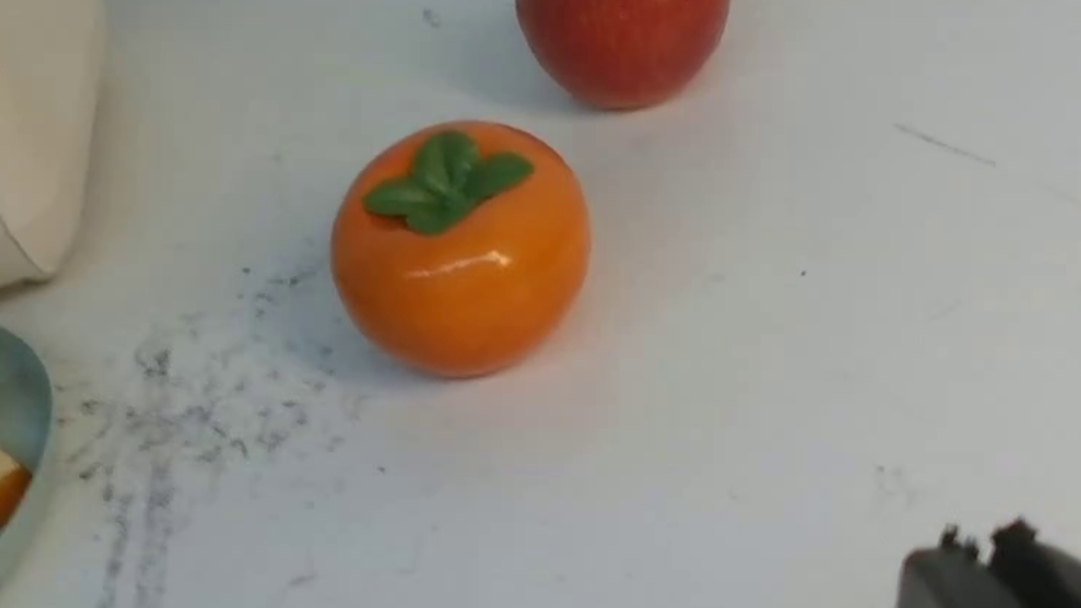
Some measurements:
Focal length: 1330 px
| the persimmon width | 8.1 cm. |
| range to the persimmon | 39.5 cm. |
